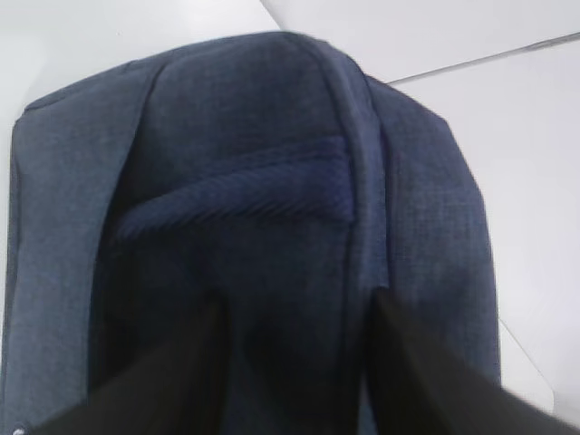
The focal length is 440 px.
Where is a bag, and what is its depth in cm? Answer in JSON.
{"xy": [238, 189], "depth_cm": 10.7}
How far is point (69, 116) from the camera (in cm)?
16.5
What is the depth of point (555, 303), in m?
0.499
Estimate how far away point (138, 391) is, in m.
0.072
